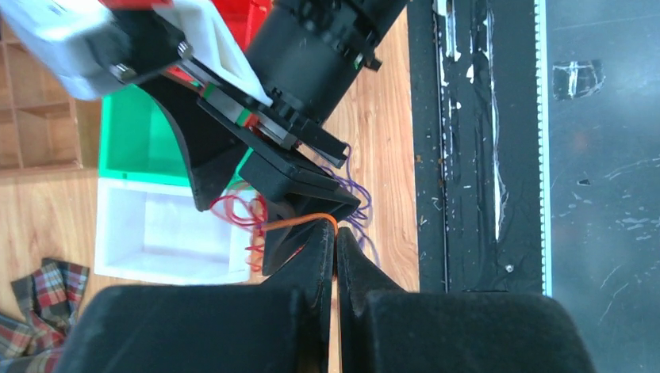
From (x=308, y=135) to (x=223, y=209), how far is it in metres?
0.347

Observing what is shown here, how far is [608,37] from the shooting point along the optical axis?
0.405 m

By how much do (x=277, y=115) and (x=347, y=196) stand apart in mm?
67

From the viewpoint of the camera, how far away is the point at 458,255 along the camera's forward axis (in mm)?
446

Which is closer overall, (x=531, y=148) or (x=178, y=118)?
(x=178, y=118)

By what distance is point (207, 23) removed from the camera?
0.118 meters

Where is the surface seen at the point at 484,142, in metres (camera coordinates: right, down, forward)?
(0.197, -0.057, 0.432)

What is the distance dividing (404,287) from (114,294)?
45.6 cm

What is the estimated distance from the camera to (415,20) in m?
0.440

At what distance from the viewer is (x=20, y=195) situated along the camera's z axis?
1.704 feet

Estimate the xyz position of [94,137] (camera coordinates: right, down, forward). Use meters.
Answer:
(-0.326, -0.068, 0.475)

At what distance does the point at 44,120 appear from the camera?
49.6 cm

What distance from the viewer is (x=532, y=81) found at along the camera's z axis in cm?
41.8

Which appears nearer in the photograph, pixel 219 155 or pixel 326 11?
pixel 326 11

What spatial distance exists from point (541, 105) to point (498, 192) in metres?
0.119

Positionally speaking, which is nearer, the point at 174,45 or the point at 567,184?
the point at 174,45

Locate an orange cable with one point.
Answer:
[318, 216]

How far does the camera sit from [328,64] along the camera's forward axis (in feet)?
0.542
